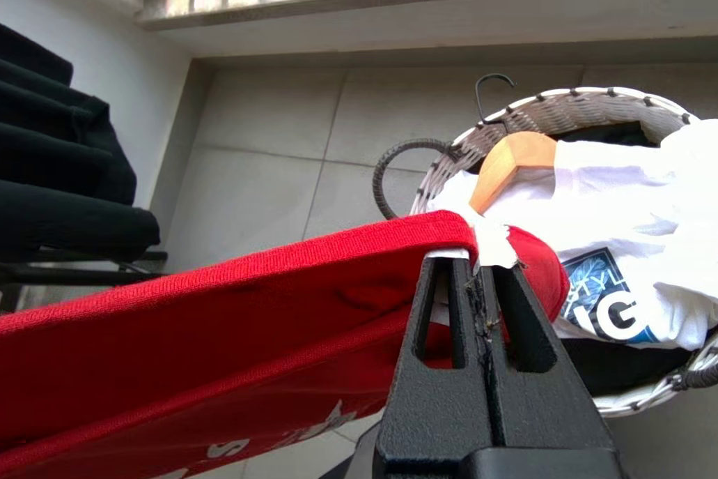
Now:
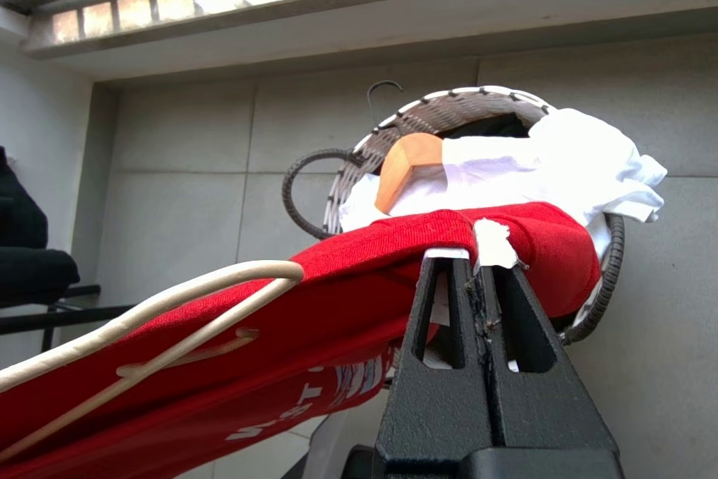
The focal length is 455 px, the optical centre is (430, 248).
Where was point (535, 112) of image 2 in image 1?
[669, 122]
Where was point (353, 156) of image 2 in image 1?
[451, 149]
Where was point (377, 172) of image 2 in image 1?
[473, 170]
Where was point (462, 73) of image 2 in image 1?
[563, 81]
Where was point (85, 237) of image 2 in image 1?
[161, 206]
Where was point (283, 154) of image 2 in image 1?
[363, 145]
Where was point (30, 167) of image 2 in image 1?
[125, 132]
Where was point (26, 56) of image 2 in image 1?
[138, 26]
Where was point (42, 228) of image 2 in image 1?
[131, 187]
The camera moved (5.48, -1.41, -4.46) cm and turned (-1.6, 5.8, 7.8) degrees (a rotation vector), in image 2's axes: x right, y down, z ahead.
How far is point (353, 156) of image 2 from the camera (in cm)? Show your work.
In image 1: (451, 149)
Lens distortion: small
With the camera's turn undone = (451, 149) rotated by (1.6, -5.8, -7.8) degrees = (390, 137)
Disparity in x = 390 - 353 = 37 px
Pixels from centre = 390 - 430 = -40 px
Depth = (focal length · move right - pixels from centre · move ahead) / disparity = (455 · 5.48 - (-40) · (-4.46)) / 37 = (2493.4 - 178.4) / 37 = 2315 / 37 = 62.6 cm
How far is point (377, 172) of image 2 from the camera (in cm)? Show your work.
In image 1: (473, 170)
Lens distortion: small
With the camera's turn undone = (473, 170) rotated by (1.6, -5.8, -7.8) degrees = (415, 155)
Disparity in x = 415 - 377 = 38 px
Pixels from centre = 415 - 430 = -15 px
Depth = (focal length · move right - pixels from centre · move ahead) / disparity = (455 · 5.48 - (-15) · (-4.46)) / 38 = (2493.4 - 66.9) / 38 = 2426.5 / 38 = 63.9 cm
